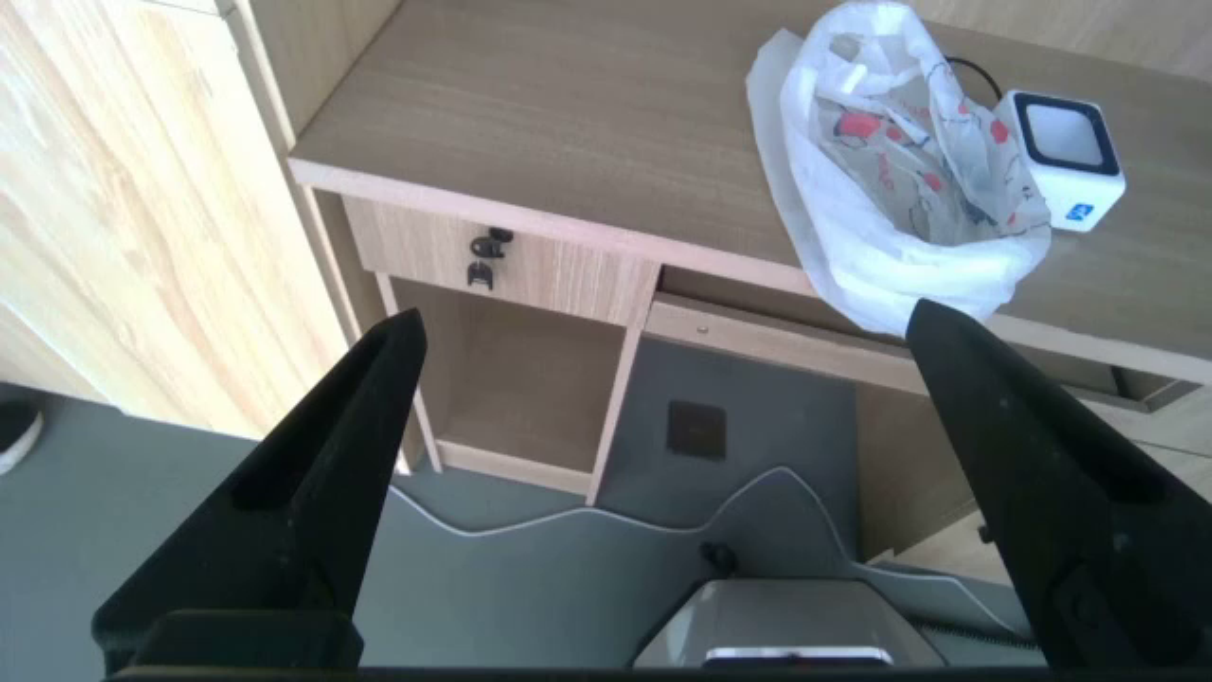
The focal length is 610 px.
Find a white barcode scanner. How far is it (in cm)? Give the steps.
Position in the image: (1065, 156)
Opposite edges: (1041, 94), (1101, 219)
Apparent size = sqrt((1101 - 1041)**2 + (219 - 94)**2) = 139 px
Real size ~ 13.0 cm
Depth = focal length * real size / apparent size = 610 * 13.0 / 139 = 57.1 cm
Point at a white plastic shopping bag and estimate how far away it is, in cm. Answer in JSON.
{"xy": [891, 171], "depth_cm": 58.5}
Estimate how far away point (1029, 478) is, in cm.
9.2
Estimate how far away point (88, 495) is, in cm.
101.1
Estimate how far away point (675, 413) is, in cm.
122.6
